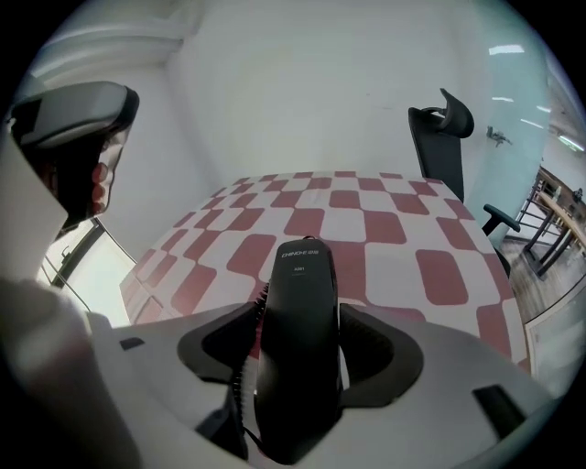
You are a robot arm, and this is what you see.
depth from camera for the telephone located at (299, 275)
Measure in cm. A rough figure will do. 11 cm
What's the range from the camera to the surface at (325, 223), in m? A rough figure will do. 0.24 m
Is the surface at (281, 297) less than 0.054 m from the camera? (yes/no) No
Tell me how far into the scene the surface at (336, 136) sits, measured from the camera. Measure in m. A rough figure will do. 0.76 m
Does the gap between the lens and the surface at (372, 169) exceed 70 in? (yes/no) No
